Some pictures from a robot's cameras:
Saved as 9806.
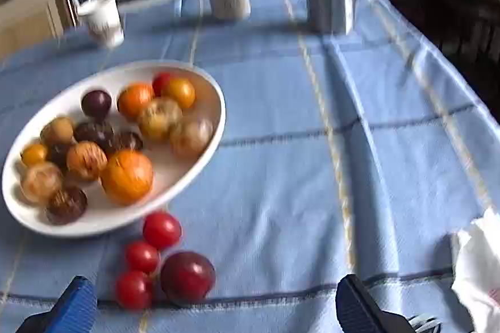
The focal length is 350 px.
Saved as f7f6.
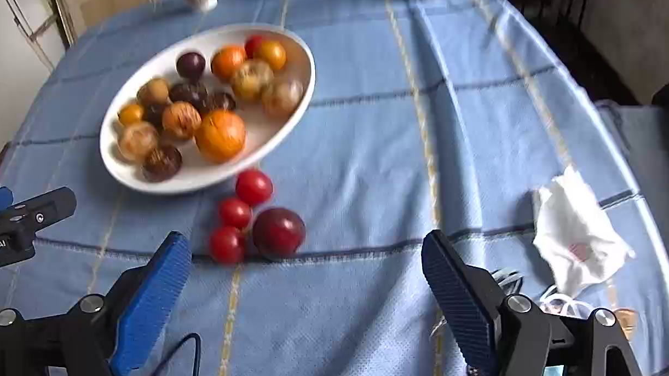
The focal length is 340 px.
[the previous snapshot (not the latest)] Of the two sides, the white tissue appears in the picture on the right.
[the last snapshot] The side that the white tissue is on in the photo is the right.
